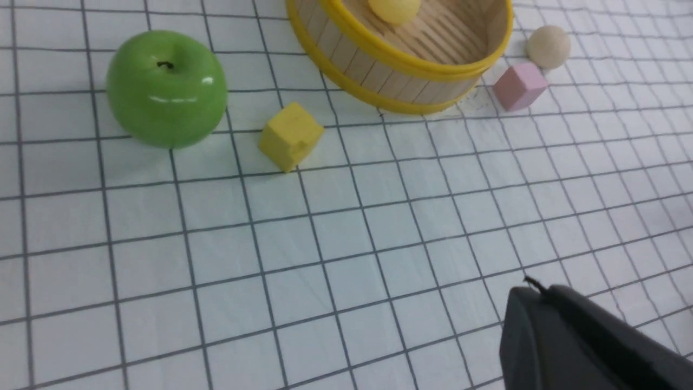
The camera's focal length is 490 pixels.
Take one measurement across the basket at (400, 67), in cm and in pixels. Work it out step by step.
Actual size: about 18.2 cm
Edges: (310, 57), (499, 57)
Size in the image = 499 - 310 = 189 px
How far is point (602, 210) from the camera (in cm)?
55.1
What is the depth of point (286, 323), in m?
0.355
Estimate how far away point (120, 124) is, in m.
0.345
